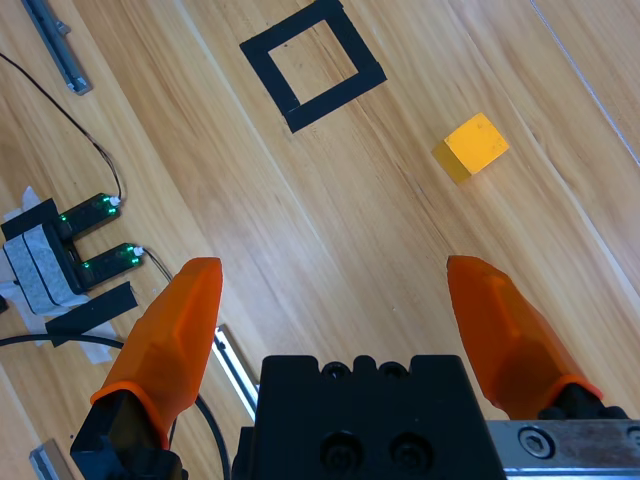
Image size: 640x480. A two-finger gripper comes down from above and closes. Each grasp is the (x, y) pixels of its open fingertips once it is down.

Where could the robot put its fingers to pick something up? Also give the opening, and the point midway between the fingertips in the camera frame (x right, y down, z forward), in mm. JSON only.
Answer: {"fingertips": [[433, 121], [495, 187]], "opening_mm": 80, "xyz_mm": [129, -84, 349]}

